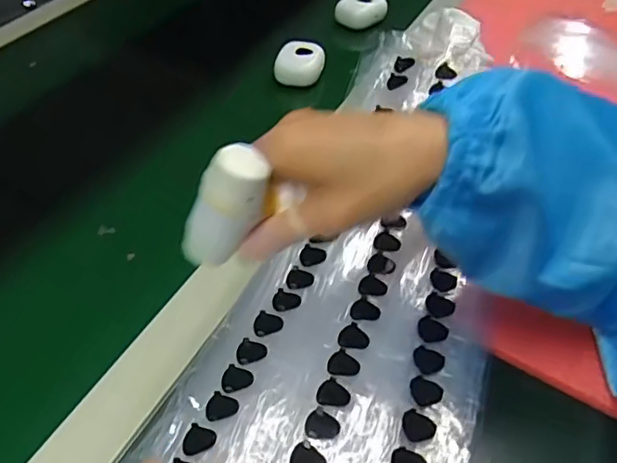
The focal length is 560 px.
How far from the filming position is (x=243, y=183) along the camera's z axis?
23.6 cm

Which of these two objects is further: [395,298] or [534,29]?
[534,29]

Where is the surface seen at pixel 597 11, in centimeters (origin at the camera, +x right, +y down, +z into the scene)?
(32.5, -24.7, 64.3)

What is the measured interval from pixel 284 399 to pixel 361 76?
29.4 centimetres

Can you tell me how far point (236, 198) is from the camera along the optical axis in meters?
0.242

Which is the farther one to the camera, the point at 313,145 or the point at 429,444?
the point at 429,444

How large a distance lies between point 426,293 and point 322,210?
125 mm

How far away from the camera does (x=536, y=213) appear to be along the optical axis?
0.844 feet

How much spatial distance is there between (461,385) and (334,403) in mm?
74

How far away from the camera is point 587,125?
27.4 centimetres

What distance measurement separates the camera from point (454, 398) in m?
0.311

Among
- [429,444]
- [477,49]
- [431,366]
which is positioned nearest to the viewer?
[429,444]

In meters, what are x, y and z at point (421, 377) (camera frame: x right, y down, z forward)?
(0.062, 0.081, 0.313)

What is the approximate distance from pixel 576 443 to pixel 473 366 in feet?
0.215

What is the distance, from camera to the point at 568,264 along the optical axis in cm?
27.3

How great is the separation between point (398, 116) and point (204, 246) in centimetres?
10.9

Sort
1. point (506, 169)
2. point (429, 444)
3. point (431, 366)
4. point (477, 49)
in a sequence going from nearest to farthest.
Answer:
point (506, 169), point (429, 444), point (431, 366), point (477, 49)

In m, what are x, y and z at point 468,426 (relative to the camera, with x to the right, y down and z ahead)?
(0.086, 0.105, 0.304)

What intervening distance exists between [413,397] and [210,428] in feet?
0.360

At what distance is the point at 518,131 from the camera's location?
0.806 ft

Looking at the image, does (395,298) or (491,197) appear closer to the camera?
(491,197)

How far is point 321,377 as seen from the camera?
31.0cm

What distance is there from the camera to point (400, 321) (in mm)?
336
